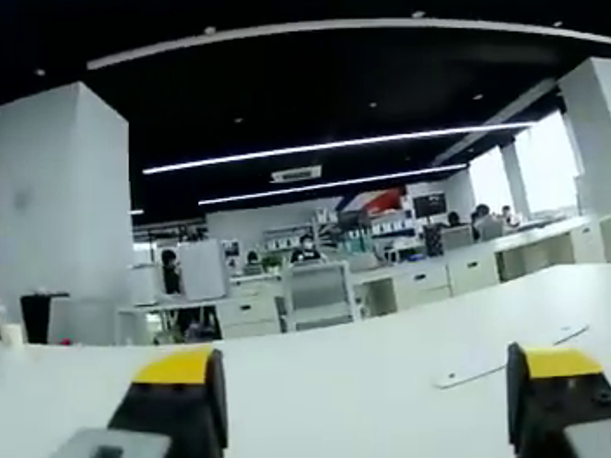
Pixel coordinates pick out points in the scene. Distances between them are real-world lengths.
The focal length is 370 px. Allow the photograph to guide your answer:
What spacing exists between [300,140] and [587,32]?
12.581 ft

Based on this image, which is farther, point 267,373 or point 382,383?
point 267,373

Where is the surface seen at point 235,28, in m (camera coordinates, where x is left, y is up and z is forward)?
(0.557, 1.434, 2.378)

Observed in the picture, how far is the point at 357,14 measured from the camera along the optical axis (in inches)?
98.66

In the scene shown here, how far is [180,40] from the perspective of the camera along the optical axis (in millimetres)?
2389

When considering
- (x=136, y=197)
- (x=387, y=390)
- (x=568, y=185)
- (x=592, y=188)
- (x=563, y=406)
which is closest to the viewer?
(x=563, y=406)

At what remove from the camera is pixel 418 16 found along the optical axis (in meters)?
2.368

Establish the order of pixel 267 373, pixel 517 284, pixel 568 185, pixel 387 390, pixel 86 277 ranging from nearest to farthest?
pixel 387 390, pixel 267 373, pixel 517 284, pixel 86 277, pixel 568 185

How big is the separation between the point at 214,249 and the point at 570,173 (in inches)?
197.62

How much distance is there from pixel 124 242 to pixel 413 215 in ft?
11.780

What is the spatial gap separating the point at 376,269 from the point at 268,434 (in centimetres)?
285.7

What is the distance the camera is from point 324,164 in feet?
17.046

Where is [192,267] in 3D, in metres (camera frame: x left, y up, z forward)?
(0.793, -0.279, 2.485)

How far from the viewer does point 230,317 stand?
2.367m

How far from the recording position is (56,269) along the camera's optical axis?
2337 millimetres

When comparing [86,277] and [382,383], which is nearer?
[382,383]

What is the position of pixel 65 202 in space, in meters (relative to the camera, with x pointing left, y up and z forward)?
(1.873, 0.127, 2.400)

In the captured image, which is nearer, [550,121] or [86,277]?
[86,277]

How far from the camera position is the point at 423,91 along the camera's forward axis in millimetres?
3887

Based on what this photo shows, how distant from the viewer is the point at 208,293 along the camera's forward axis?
8.127 ft

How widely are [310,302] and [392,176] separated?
10.752 feet

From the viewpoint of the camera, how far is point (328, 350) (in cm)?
81.1

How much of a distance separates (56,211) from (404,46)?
3.319m
